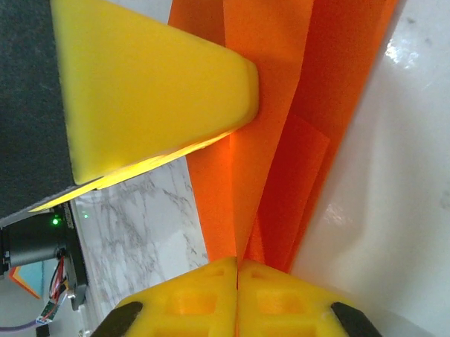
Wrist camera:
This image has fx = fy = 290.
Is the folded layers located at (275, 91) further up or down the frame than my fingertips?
up
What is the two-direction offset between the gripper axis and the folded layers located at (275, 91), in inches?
0.3 in to the right; 2.3 in up
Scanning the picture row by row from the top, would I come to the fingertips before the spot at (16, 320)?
yes
